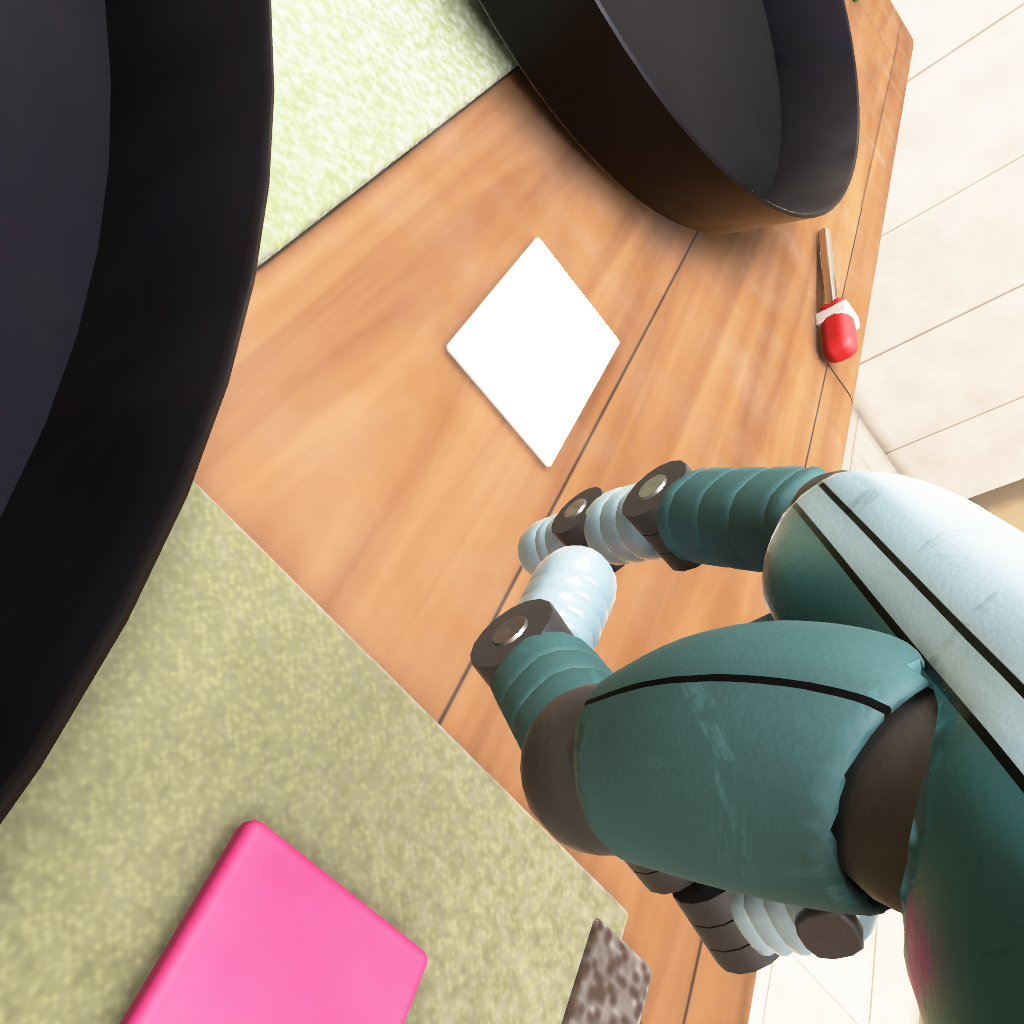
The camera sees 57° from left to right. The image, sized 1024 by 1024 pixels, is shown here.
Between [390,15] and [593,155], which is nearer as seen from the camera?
[390,15]

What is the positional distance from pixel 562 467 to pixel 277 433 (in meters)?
0.13

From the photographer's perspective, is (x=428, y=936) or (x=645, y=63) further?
(x=645, y=63)

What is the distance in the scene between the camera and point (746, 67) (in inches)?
25.22

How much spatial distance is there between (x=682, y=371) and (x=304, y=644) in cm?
27.9

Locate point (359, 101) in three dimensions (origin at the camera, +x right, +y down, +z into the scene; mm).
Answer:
(-56, -151, 348)

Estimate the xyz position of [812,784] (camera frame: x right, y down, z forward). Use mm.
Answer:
(24, 22, 76)

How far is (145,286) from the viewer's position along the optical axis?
0.22 m

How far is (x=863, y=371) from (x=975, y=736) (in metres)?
2.84

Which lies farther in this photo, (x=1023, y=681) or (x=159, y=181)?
(x=159, y=181)

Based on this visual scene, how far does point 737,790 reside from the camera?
0.264ft

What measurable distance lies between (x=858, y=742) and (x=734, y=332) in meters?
0.48

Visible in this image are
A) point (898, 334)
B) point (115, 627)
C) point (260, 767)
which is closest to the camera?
point (115, 627)

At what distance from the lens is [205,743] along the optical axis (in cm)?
22.0

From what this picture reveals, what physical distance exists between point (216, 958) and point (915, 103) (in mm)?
2526

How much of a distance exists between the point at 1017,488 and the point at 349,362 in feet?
9.74

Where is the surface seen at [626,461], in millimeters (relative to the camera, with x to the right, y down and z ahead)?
(49, -21, 401)

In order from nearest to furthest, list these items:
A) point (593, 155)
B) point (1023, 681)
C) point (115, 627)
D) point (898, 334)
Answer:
1. point (1023, 681)
2. point (115, 627)
3. point (593, 155)
4. point (898, 334)

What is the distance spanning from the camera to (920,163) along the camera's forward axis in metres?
2.32

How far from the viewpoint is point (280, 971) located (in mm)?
205

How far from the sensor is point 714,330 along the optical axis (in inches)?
20.12

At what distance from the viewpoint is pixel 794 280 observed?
2.060 feet

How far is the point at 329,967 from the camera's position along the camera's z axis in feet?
0.70
